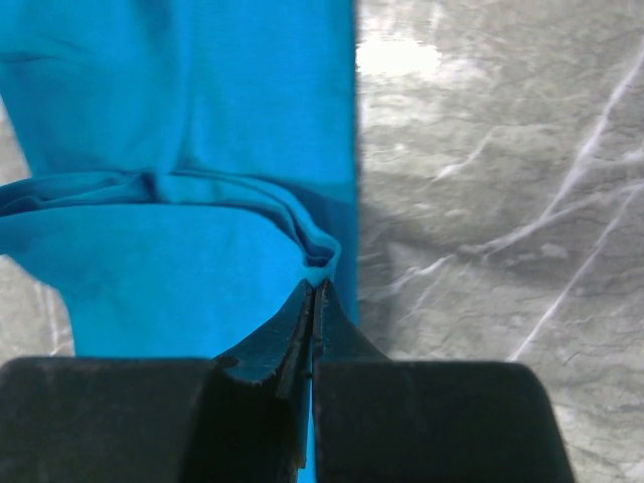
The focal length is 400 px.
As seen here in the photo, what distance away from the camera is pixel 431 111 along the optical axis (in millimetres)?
147

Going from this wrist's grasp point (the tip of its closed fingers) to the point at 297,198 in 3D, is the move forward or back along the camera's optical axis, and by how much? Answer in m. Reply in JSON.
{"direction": "forward", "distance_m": 0.026}

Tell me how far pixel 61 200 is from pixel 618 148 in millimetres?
246

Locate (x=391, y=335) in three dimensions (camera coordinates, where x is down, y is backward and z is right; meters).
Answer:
(0.047, -0.192, 0.030)

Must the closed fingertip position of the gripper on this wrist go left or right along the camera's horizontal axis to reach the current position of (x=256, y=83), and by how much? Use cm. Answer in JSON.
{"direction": "left", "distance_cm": 2.5}

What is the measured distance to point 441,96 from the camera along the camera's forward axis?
0.14 meters

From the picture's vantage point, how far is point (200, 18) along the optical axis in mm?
160

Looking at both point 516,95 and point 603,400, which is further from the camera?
point 603,400

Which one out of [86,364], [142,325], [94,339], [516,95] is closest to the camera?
[86,364]

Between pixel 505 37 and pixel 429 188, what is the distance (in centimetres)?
5.8

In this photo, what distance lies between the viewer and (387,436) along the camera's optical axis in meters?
0.03

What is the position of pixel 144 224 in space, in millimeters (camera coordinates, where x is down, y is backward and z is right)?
(-7, -203, -96)

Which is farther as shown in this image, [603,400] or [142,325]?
[142,325]

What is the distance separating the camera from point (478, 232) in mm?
157

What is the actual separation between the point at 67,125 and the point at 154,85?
0.07 m

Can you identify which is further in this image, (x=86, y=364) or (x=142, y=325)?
(x=142, y=325)

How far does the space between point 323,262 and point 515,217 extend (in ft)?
0.26

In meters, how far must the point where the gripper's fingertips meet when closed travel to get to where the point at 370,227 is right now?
0.04

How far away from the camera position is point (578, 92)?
0.417 feet

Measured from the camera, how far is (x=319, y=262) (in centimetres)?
17.4

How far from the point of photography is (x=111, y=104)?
0.19 meters

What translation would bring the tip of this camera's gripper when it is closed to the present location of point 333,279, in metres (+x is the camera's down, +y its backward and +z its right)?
(-0.001, -0.022, 0.007)

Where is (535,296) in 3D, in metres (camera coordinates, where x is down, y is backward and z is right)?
(0.023, -0.157, 0.082)

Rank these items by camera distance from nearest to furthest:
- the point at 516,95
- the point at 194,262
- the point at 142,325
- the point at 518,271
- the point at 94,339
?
the point at 516,95, the point at 518,271, the point at 194,262, the point at 142,325, the point at 94,339

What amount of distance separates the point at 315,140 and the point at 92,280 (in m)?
0.17

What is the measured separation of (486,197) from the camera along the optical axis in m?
0.15

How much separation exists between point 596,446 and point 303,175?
174 mm
